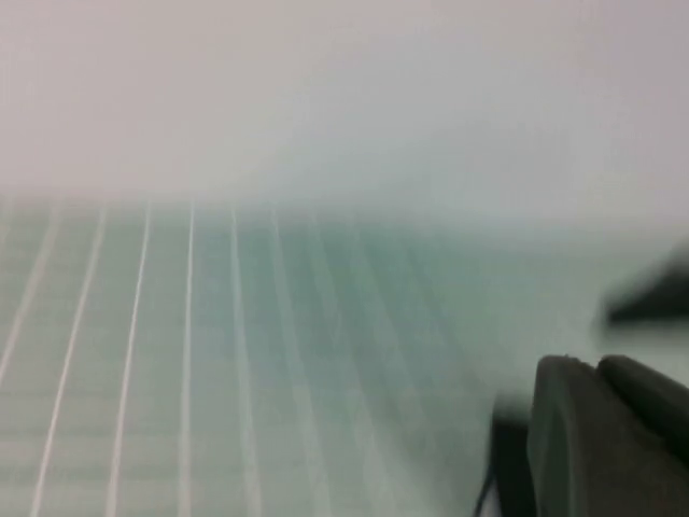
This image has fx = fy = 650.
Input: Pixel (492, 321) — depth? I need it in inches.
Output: 23.7 inches
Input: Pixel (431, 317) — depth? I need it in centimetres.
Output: 59.6 centimetres
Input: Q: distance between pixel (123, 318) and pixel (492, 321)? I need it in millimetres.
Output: 326 millimetres
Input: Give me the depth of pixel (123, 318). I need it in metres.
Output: 0.539 metres
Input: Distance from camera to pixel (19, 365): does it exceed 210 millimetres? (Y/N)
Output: Y
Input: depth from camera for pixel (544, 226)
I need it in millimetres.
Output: 762 millimetres
